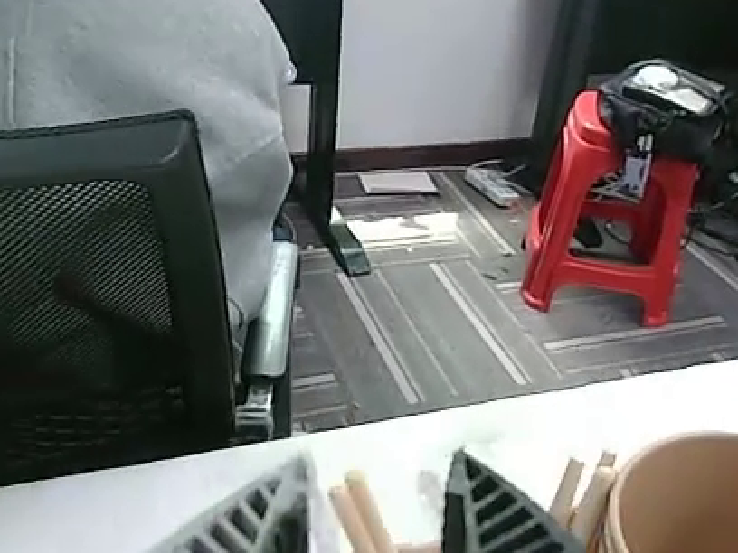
Looking at the spot at (648, 188) and the spot at (317, 425), what sits nearer the lens is the spot at (317, 425).
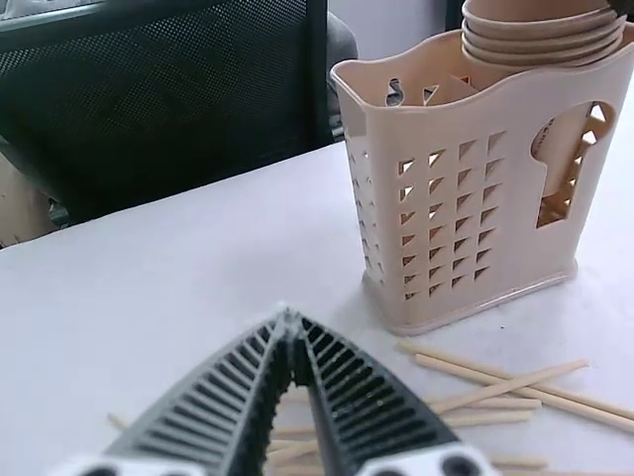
Looking at the spot at (527, 244) and the dark chair located at (158, 89), what sits nearer the lens is the spot at (527, 244).
